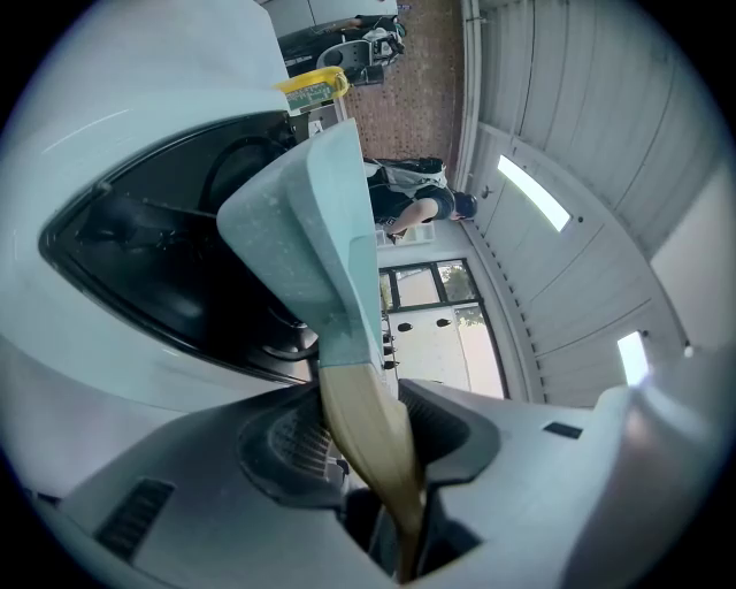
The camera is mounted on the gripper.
The spot at pixel column 480, row 343 appears at a camera distance of 2.44 metres.
Seen from the camera, the spot at pixel column 452, row 180 lies at a depth of 2.72 metres.
The spot at pixel column 393, row 267 sits 3.37 metres from the camera.
